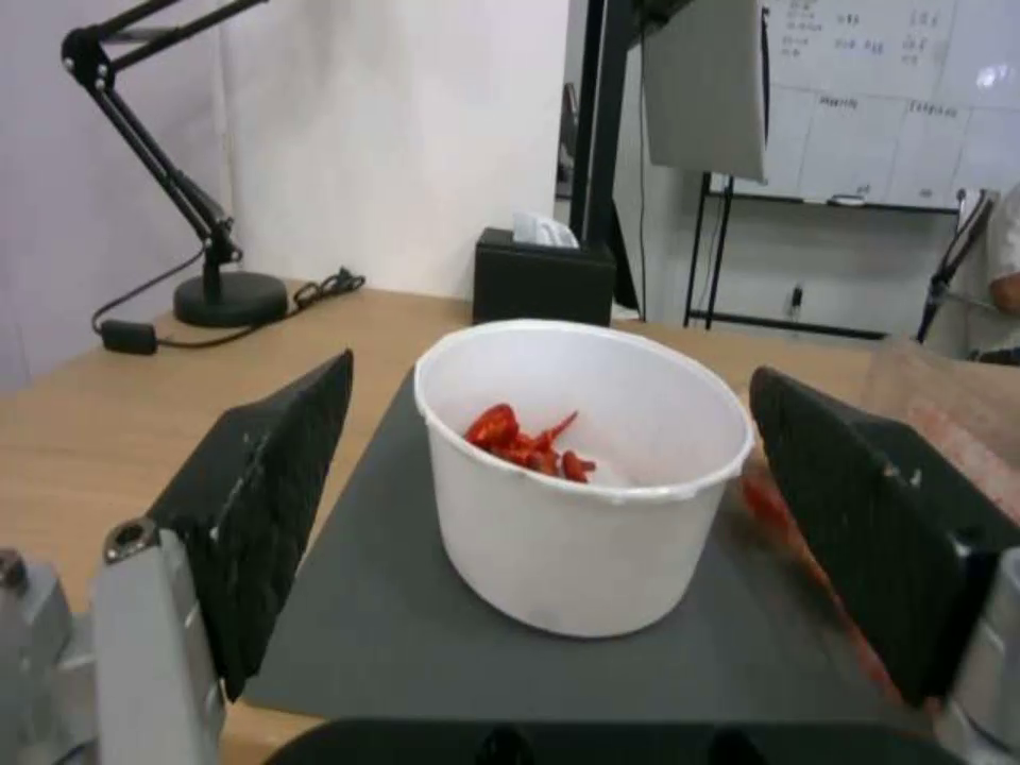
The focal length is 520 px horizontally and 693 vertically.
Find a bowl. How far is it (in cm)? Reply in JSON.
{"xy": [593, 559], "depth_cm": 27.4}
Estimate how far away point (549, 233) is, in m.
0.75
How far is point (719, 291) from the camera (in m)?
2.99
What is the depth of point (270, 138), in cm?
81.0
